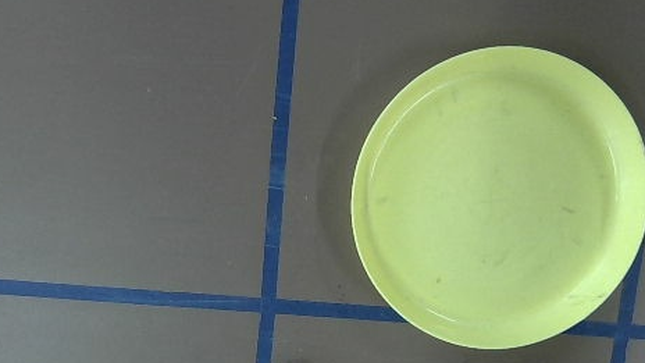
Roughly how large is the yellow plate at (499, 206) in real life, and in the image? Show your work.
Physical span ≈ 18.5 cm
Opposite edges: (392, 306), (609, 88)
Apparent span = √((609 − 392)² + (306 − 88)²) = 308 px
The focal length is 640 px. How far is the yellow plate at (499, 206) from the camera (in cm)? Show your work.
Depth = focal length × physical span / apparent span = 640 × 18.5 / 308 = 38.4 cm
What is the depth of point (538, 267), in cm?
41.6
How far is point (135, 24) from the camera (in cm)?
39.1
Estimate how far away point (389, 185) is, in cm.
40.6
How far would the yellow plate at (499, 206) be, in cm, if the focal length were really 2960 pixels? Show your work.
Depth = focal length × physical span / apparent span = 2960 × 18.5 / 308 = 177.8 cm
